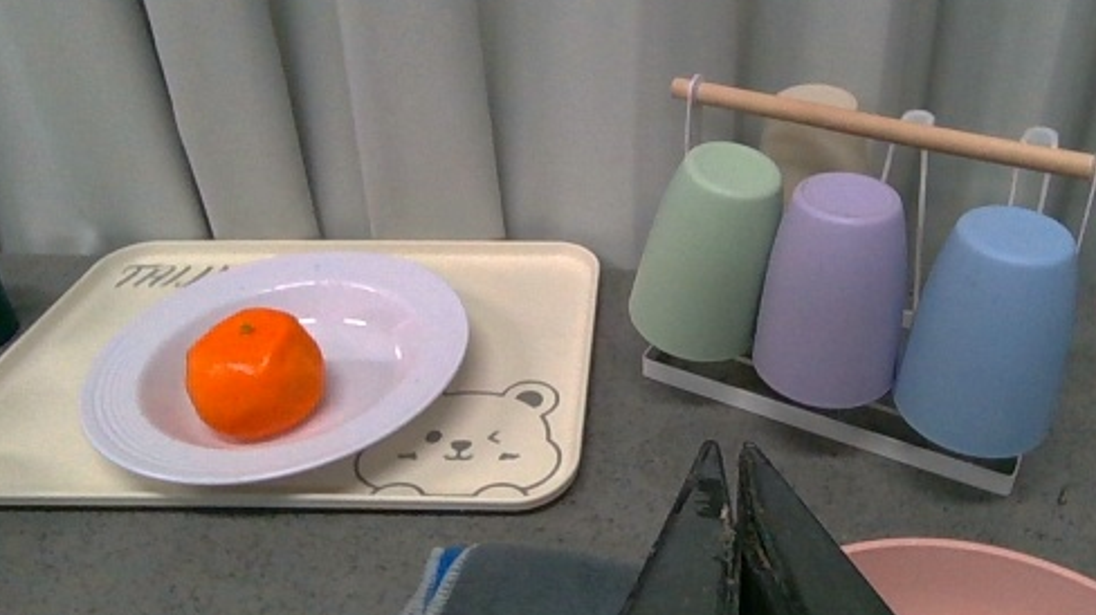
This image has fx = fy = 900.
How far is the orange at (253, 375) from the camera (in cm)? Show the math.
Real size: about 7.1 cm
Edge pixels: (198, 409), (313, 340)
Size in pixels = sqrt((313 - 198)^2 + (409 - 340)^2) = 134 px
Distance = focal length * real size / size in pixels = 900 * 7.1 / 134 = 47.7 cm
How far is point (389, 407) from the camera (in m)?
0.50
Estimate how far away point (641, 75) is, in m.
0.61
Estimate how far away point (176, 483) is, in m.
0.49
